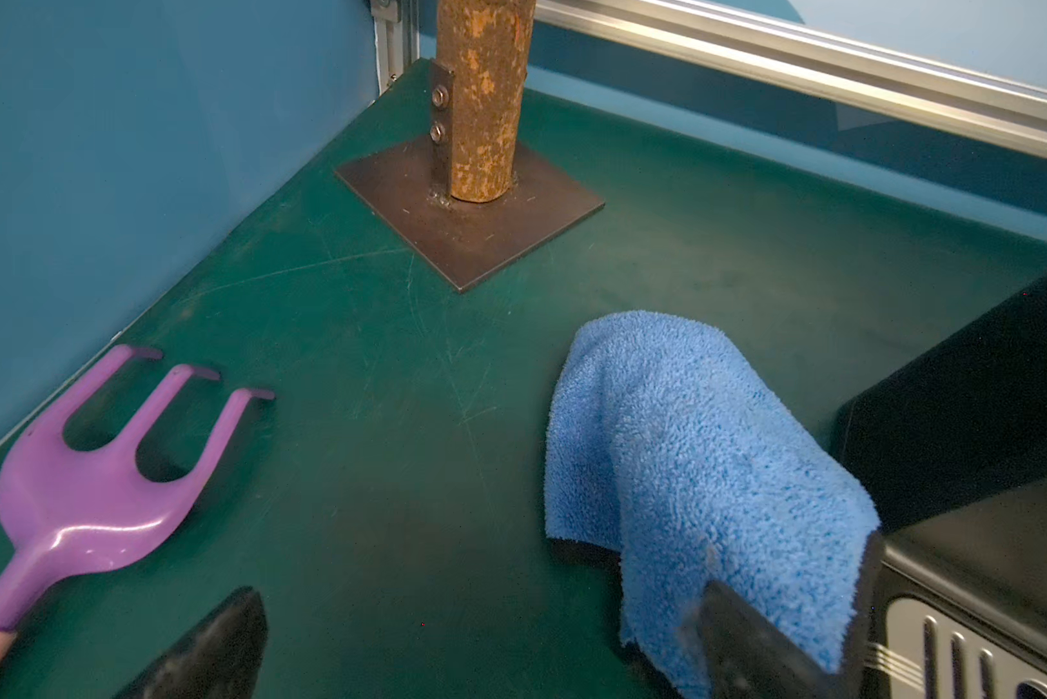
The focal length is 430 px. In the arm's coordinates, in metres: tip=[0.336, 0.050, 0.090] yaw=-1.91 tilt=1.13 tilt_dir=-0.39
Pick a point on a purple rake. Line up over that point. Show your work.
Purple rake: at (89, 501)
Going straight down, the gripper lands at: (460, 611)
Offset right in the picture: about -0.133 m
Offset up in the picture: about 0.028 m
Picture right, in the arm's axes = (cos(yaw), sin(yaw)) = (cos(-1.91), sin(-1.91)) = (-0.333, -0.943)
Picture up, in the arm's axes = (-sin(yaw), cos(yaw)) = (0.943, -0.333)
Move = offset right * picture right + offset up * picture up = -0.133 * (-0.333, -0.943) + 0.028 * (0.943, -0.333) = (0.071, 0.116) m
New position = tip + move = (0.336, 0.050) + (0.071, 0.116) = (0.407, 0.166) m
Length of the move = sqrt(0.071^2 + 0.116^2) = 0.136 m
Lined up already (within 0.02 m)? 0.136 >= 0.02, so no
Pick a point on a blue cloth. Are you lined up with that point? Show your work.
Blue cloth: at (685, 454)
Going straight down, the gripper lands at: (460, 611)
Offset right in the picture: about 0.065 m
Offset up in the picture: about 0.032 m
Picture right, in the arm's axes = (cos(yaw), sin(yaw)) = (cos(-1.91), sin(-1.91)) = (-0.333, -0.943)
Picture up, in the arm's axes = (-sin(yaw), cos(yaw)) = (0.943, -0.333)
Move = offset right * picture right + offset up * picture up = 0.065 * (-0.333, -0.943) + 0.032 * (0.943, -0.333) = (0.009, -0.072) m
New position = tip + move = (0.336, 0.050) + (0.009, -0.072) = (0.345, -0.022) m
Length of the move = sqrt(0.009^2 + (-0.072)^2) = 0.073 m
Lined up (within 0.02 m)? 0.073 >= 0.02, so no
